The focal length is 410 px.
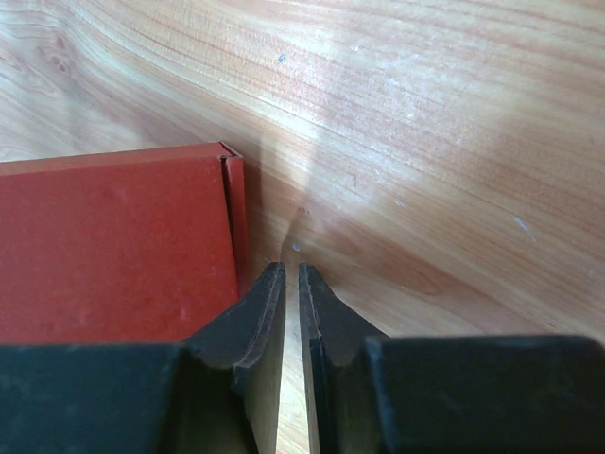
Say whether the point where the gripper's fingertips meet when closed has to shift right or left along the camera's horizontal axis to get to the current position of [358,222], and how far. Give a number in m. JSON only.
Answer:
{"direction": "right", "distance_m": 0.027}

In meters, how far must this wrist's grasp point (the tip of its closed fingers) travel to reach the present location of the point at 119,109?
0.104

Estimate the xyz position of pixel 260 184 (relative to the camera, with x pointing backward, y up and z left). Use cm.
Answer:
(-14.8, 1.5, 1.5)

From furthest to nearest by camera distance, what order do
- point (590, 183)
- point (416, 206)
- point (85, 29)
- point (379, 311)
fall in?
1. point (85, 29)
2. point (379, 311)
3. point (416, 206)
4. point (590, 183)

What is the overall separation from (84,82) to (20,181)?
80mm

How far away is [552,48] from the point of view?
3.50 inches

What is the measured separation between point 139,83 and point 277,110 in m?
0.069

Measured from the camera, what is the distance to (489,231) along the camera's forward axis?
111 millimetres

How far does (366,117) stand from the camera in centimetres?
11.8

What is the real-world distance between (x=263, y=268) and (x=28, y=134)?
6.71 inches

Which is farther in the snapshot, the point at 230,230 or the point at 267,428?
the point at 230,230

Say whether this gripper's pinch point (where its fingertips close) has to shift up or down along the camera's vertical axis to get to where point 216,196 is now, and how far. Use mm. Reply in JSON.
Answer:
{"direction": "up", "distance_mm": 28}

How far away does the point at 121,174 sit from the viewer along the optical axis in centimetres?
13.0

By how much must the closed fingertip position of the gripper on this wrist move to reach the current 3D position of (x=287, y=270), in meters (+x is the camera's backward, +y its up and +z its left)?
(-0.008, 0.000, -0.003)

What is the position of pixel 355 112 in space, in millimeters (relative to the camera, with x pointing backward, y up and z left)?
(-119, 34, -16)

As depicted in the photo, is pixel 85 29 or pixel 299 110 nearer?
pixel 299 110

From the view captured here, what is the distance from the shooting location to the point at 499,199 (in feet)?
0.349

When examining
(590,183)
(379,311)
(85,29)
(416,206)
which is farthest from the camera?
(85,29)

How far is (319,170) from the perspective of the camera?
13.3 centimetres

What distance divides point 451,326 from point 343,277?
38 mm

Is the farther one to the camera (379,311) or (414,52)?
(379,311)

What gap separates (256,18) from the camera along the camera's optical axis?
0.124 meters

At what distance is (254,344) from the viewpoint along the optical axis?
0.077 m

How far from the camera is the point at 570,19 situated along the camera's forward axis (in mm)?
86

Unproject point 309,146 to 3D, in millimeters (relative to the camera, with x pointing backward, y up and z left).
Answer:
(-132, 26, -2)

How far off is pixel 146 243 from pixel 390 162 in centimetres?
8.5

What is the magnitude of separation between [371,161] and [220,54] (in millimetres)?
64
